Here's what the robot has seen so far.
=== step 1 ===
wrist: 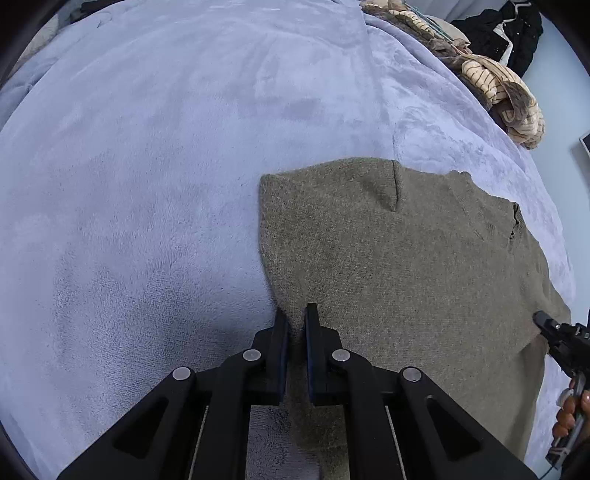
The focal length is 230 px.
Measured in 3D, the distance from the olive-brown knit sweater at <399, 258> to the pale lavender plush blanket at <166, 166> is 16 centimeters.
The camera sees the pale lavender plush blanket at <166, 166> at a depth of 11 centimeters.
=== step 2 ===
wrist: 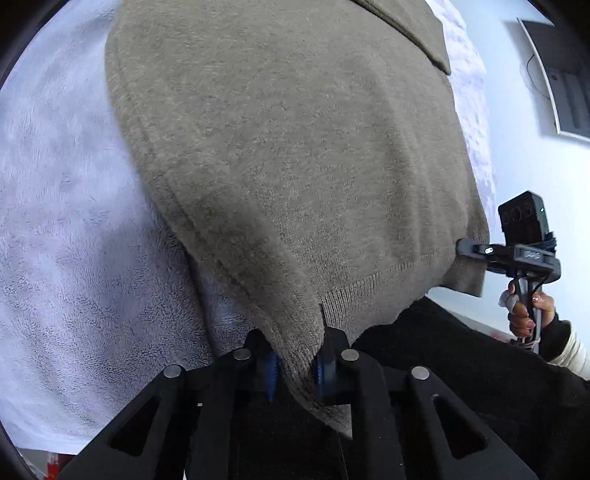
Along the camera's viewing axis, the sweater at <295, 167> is 12 centimeters out.
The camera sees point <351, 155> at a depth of 13 centimeters.
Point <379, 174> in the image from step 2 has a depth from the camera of 14 centimeters.
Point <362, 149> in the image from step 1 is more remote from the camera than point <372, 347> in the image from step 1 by 5 centimeters.
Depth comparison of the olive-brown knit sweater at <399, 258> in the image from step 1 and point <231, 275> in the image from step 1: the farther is the olive-brown knit sweater at <399, 258> in the image from step 1.
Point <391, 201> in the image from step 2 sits 15 centimeters from the camera.
